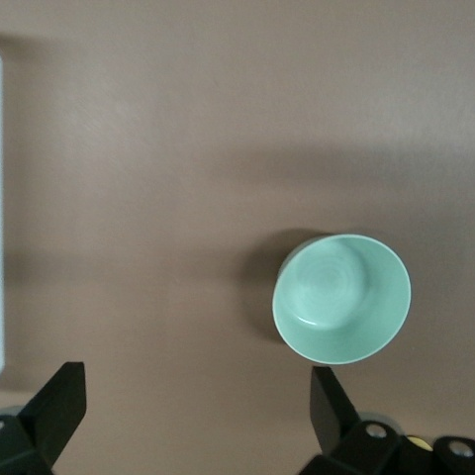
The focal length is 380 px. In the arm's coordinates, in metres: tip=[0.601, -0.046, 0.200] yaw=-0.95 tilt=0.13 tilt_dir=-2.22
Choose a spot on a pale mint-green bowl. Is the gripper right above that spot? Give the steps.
Pale mint-green bowl: pixel (341, 299)
Going straight down, the gripper lands at: (203, 262)
Gap right in the picture ≈ 0.135 m
Gap up in the picture ≈ -0.042 m
Picture right, in the arm's axes = (cos(yaw), sin(yaw)) = (cos(-0.95), sin(-0.95)) = (0.582, -0.813)
Picture up, in the arm's axes = (-sin(yaw), cos(yaw)) = (0.813, 0.582)
Move = gap right × picture right + gap up × picture up = 0.135 × (0.582, -0.813) + (-0.042) × (0.813, 0.582) = (0.044, -0.134) m
New position = tip + move = (0.601, -0.046) + (0.044, -0.134) = (0.645, -0.180) m
Length of the move = √(0.044² + (-0.134)²) = 0.141 m
Lined up (within 0.02 m)? 0.141 ≥ 0.02, so no
